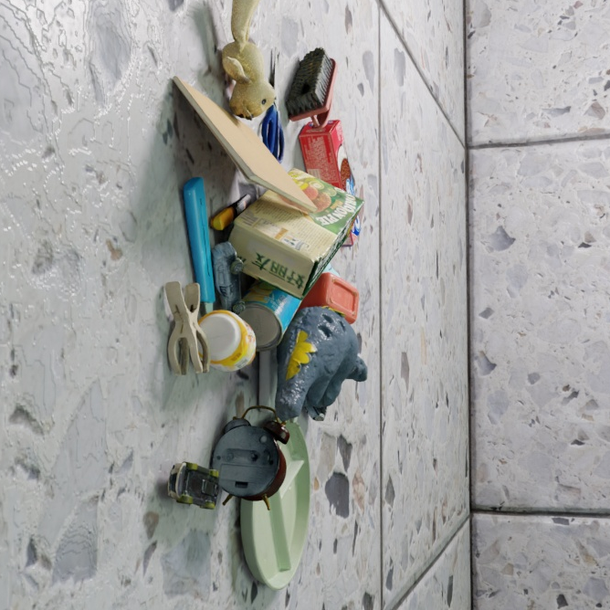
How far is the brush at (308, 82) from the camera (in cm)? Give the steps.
Edges: (321, 48), (303, 119)
True size across the view ≈ 11.3 cm
Apparent size = √((321 - 303)² + (119 - 48)²) = 73 px
Focal length ≈ 840 px
Distance from the camera = focal length × true size / apparent size = 840 × 11.3 / 73 = 130.0 cm
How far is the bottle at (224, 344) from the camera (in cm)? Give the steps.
Edges: (227, 310), (227, 371)
True size across the view ≈ 6.9 cm
Apparent size = 371 - 310 = 61 px
Distance from the camera = focal length × true size / apparent size = 840 × 6.9 / 61 = 95.0 cm
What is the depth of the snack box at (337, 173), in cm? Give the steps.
Edges: (318, 126), (346, 246)
True size across the view ≈ 19.9 cm
Apparent size = √((346 - 318)² + (246 - 126)²) = 123 px
Distance from the camera = focal length × true size / apparent size = 840 × 19.9 / 123 = 135.9 cm
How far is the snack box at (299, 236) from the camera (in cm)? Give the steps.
Edges: (316, 178), (263, 281)
True size across the view ≈ 15.0 cm
Apparent size = √((316 - 263)² + (281 - 178)²) = 116 px
Distance from the camera = focal length × true size / apparent size = 840 × 15.0 / 116 = 108.6 cm
